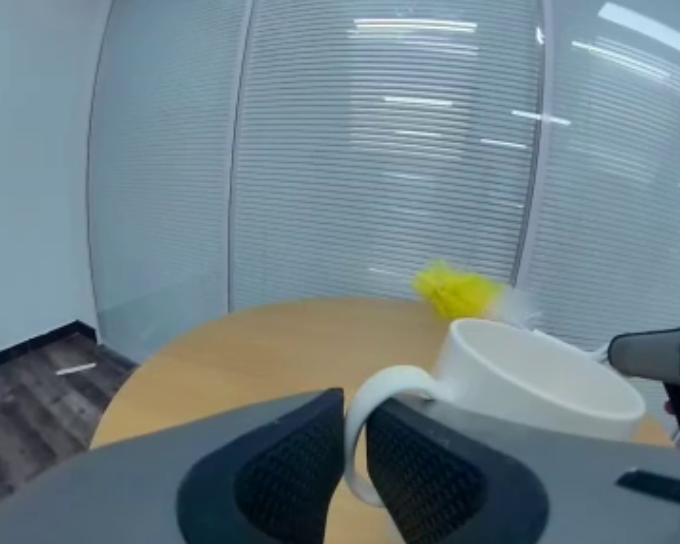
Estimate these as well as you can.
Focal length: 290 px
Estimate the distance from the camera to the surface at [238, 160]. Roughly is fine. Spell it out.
One hundred centimetres
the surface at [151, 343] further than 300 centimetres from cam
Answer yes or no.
No
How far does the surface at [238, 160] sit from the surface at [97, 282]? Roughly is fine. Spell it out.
One hundred twenty-three centimetres
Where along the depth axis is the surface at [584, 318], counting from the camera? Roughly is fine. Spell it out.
Seventy-nine centimetres
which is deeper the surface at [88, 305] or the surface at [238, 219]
The surface at [88, 305]
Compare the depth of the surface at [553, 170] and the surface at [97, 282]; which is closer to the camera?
The surface at [553, 170]
